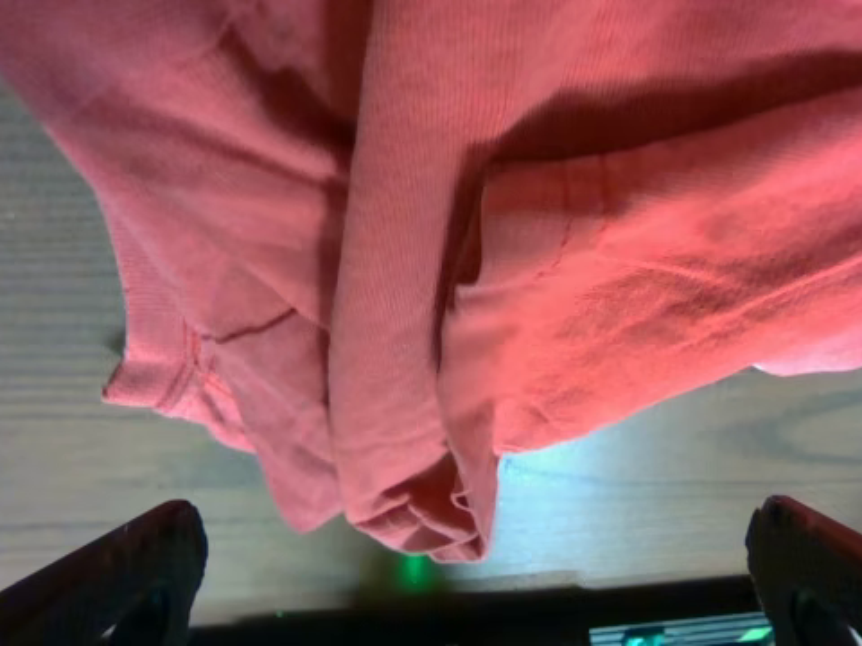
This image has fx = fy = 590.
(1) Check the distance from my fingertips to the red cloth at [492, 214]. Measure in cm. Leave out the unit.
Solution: 5.1
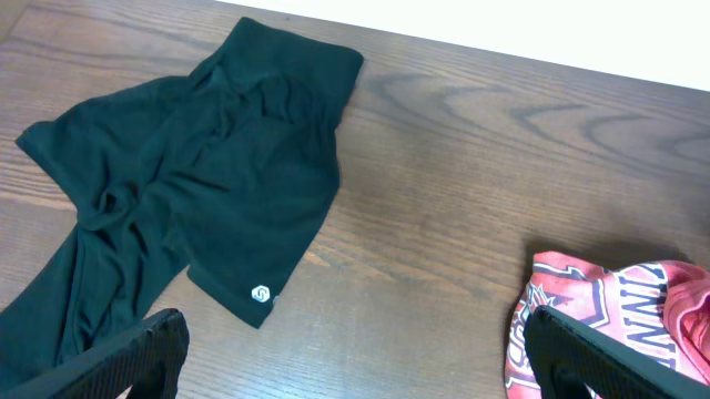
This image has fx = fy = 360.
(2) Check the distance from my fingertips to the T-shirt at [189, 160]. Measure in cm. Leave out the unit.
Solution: 40.3
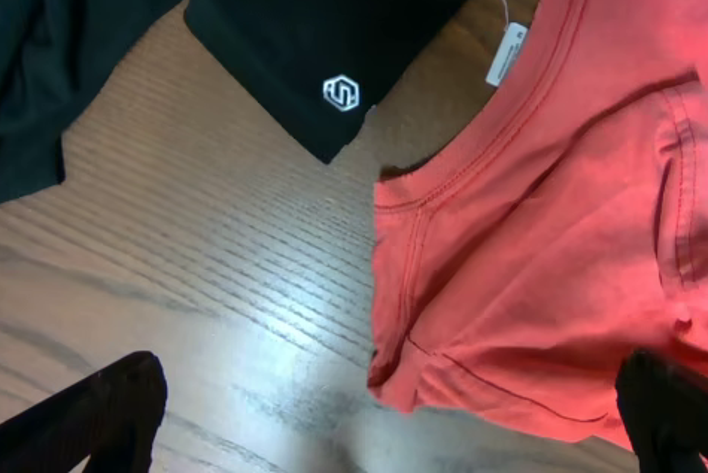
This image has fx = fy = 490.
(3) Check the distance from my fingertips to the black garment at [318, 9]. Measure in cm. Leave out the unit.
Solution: 19.2
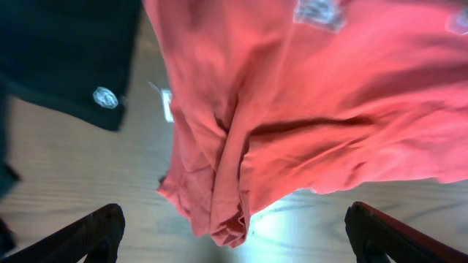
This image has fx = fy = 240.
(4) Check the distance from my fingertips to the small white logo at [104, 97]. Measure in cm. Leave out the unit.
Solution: 20.2
